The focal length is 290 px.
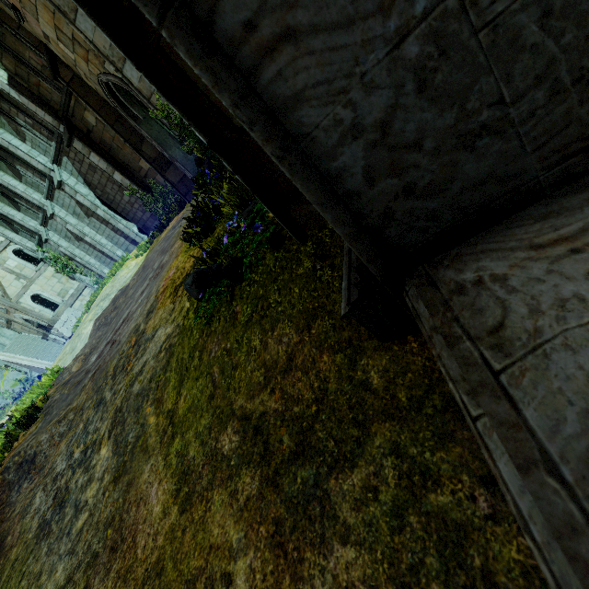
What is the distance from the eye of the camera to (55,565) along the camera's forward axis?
2.58 meters

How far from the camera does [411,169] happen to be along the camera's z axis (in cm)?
70

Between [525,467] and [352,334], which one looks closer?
[525,467]

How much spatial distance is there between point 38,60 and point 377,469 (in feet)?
56.5

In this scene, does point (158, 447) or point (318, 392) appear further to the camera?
point (158, 447)

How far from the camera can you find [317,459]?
4.54 feet

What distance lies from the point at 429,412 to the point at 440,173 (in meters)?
0.92

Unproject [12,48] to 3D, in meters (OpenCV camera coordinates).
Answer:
(-10.62, -9.27, 11.09)

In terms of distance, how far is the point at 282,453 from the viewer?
153cm

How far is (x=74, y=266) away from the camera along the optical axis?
2366 cm

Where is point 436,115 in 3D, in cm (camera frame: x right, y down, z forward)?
(30, -38, 62)

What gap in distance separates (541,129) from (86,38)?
10.0 meters

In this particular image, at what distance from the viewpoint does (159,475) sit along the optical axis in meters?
2.13

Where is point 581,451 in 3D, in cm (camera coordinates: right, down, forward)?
(45, 25, 47)

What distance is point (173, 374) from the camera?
269 cm

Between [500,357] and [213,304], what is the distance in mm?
2240

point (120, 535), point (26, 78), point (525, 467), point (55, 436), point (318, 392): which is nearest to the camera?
point (525, 467)

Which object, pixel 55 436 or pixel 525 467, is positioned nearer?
pixel 525 467

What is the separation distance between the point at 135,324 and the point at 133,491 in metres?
3.55

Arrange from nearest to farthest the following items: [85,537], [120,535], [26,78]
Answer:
[120,535], [85,537], [26,78]

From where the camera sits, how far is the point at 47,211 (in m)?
18.2

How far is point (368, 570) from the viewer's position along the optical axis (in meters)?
1.03

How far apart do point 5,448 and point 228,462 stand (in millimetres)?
6318
